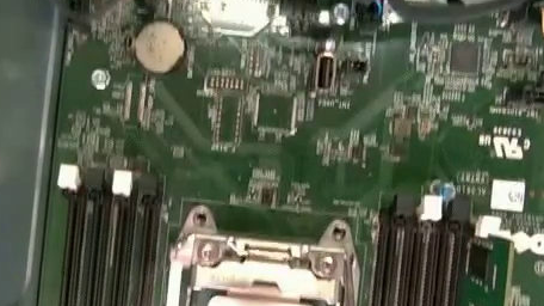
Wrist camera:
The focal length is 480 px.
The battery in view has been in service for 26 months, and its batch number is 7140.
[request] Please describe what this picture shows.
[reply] The picture shows a green computer motherboard viewed from above, with a metal processor socket at the bottom, dark memory slots on either side of it, and a coin battery near the top left.
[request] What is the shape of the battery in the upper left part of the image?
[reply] The battery is round.
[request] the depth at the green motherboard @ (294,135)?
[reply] 19.2 centimeters.
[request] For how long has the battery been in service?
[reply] The battery has been in service for 26 months.
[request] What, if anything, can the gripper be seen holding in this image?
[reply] Nothing that can be seen
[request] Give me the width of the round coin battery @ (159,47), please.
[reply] 2.0 centimeters.
